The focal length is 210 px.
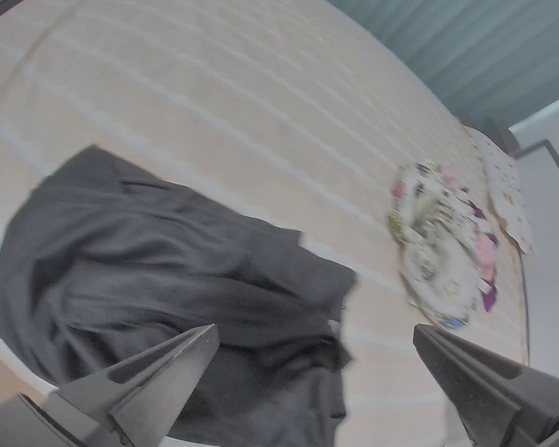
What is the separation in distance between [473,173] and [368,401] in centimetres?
92.3

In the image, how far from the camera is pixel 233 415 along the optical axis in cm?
13.3

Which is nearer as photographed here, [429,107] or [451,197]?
[451,197]

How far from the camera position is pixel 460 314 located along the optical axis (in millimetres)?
225

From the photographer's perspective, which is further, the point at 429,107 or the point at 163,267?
the point at 429,107

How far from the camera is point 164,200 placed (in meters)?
0.165

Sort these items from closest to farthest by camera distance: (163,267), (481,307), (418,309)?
(163,267) < (418,309) < (481,307)

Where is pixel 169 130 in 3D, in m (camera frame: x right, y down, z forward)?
(-0.120, -0.098, 0.210)

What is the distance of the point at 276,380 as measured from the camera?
0.510 ft

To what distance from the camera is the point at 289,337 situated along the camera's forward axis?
6.56 inches

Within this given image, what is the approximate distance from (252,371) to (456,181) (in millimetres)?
562

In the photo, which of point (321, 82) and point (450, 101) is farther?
point (450, 101)

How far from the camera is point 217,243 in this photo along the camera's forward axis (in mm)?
168

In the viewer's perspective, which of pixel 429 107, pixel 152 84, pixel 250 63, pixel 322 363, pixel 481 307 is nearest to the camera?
pixel 322 363

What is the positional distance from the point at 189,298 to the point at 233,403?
9.0 centimetres

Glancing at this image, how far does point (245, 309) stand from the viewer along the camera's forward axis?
16.6 cm

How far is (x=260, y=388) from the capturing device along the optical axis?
14.8 centimetres

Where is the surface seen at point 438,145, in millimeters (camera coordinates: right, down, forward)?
(497, -256, 543)

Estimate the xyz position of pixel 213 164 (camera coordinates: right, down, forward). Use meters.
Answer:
(-0.070, -0.061, 0.219)

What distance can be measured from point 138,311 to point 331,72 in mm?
514

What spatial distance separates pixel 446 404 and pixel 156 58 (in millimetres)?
704

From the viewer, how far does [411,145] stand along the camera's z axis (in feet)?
1.435

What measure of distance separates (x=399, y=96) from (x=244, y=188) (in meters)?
0.631
